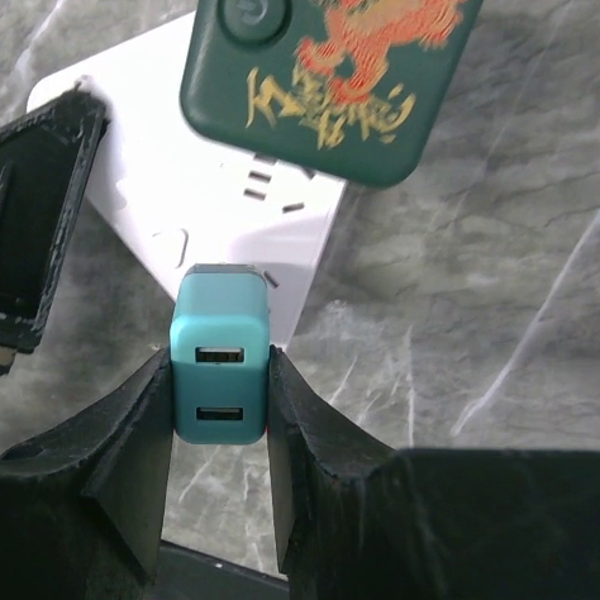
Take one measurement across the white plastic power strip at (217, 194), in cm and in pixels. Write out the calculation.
Physical size: about 11.1 cm
Edges: (93, 57), (307, 294)
Apparent size = sqrt((307 - 93)^2 + (294 - 57)^2) = 319 px
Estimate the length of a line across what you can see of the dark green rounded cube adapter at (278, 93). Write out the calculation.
Physical size: about 6.1 cm
Edges: (181, 93), (444, 93)
Apparent size = 444 - 181 = 263 px
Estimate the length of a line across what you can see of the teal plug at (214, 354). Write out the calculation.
Physical size: about 2.5 cm
Edges: (171, 354), (268, 354)
Apparent size = 268 - 171 = 97 px
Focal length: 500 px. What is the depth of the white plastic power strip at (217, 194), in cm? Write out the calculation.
Depth = focal length * physical size / apparent size = 500 * 11.1 / 319 = 17.4 cm
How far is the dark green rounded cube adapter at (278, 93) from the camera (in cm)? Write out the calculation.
Depth = focal length * physical size / apparent size = 500 * 6.1 / 263 = 11.6 cm
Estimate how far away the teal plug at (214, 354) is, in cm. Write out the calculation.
Depth = focal length * physical size / apparent size = 500 * 2.5 / 97 = 12.9 cm
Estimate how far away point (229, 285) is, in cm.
14.3
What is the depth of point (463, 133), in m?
0.174
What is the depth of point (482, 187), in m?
0.176
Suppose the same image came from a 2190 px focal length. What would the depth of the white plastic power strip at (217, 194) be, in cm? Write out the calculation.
Depth = focal length * physical size / apparent size = 2190 * 11.1 / 319 = 76.2 cm
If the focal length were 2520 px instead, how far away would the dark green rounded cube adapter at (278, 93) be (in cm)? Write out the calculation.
Depth = focal length * physical size / apparent size = 2520 * 6.1 / 263 = 58.4 cm
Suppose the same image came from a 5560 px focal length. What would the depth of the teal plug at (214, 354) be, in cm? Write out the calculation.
Depth = focal length * physical size / apparent size = 5560 * 2.5 / 97 = 143.3 cm
